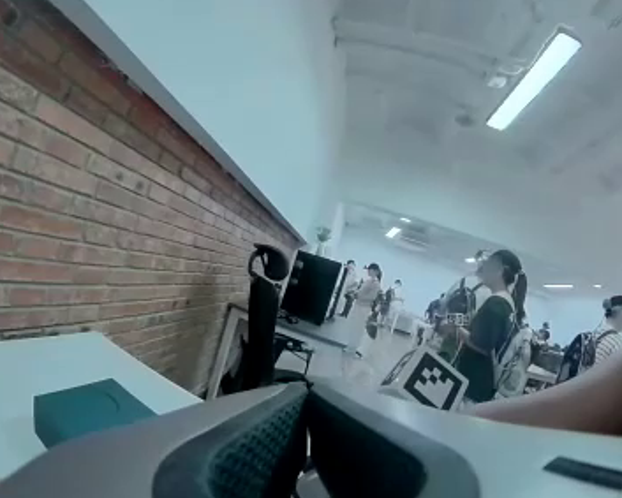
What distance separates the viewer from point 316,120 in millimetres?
1964

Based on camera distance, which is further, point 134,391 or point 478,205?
point 478,205

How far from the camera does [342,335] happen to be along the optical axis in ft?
6.184

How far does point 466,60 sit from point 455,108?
846mm

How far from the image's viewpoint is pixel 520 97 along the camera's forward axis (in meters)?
1.666

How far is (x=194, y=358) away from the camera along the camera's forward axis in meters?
1.412

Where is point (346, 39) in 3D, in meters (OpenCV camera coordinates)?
(0.280, -1.617, 1.735)

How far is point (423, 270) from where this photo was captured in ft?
13.591

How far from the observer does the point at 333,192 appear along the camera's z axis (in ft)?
10.975

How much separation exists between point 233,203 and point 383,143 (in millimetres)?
2572

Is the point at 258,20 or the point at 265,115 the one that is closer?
the point at 258,20

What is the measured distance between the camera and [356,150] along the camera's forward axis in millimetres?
3320

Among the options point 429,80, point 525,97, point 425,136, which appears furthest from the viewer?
point 425,136

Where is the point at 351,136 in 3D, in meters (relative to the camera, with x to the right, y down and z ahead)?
(0.537, -1.484, 3.330)

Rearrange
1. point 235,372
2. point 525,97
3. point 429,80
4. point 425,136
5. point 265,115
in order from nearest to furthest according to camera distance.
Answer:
point 265,115, point 235,372, point 525,97, point 429,80, point 425,136

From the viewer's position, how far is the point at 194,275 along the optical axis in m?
1.218

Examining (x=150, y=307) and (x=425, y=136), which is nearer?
(x=150, y=307)

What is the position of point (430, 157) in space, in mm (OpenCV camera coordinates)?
(1551, -1185, 3191)

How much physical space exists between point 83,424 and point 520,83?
9.035 feet

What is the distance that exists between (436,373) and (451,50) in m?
2.166

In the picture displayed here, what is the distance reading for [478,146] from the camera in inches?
121.44

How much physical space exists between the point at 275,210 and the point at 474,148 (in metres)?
2.940

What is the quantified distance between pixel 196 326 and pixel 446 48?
243.9 cm
